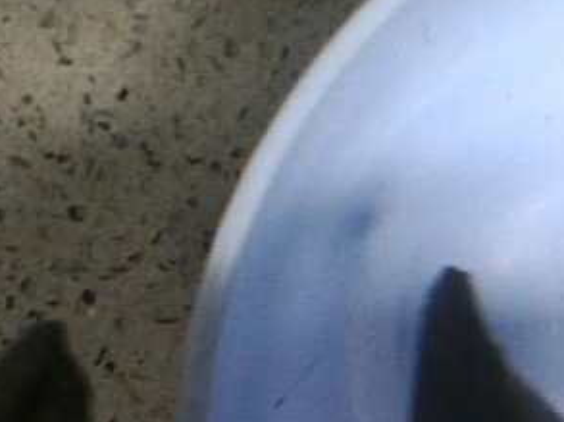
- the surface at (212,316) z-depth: 0.10 metres
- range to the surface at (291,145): 0.10 metres
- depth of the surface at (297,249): 0.12 metres
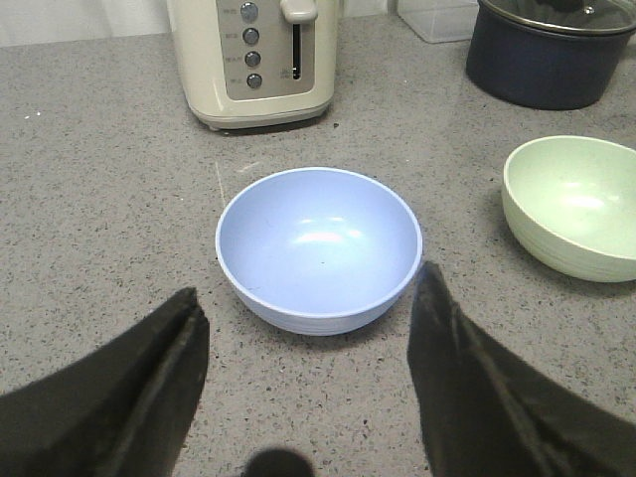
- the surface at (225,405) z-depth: 0.29 metres
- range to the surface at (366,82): 0.57 metres
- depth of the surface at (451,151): 0.48 metres
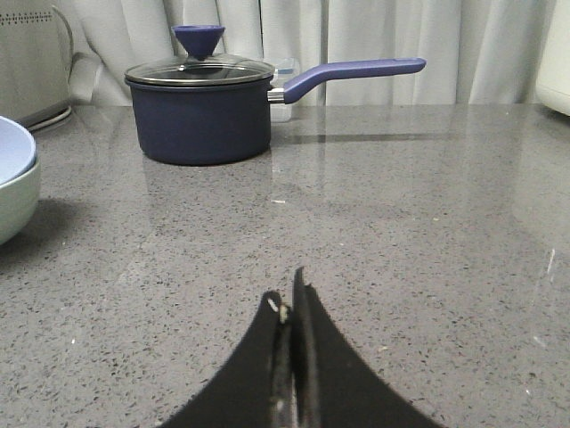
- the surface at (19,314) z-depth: 0.25 metres
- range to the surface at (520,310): 0.25 metres
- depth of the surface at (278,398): 0.07 metres
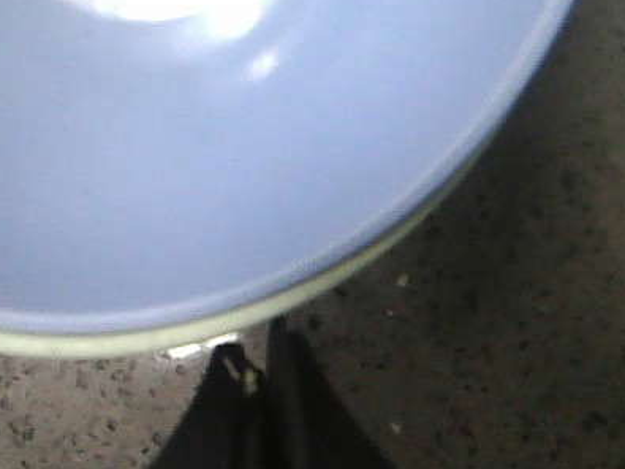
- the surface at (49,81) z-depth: 0.14 metres
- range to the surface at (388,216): 0.10 metres
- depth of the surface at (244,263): 0.10 metres
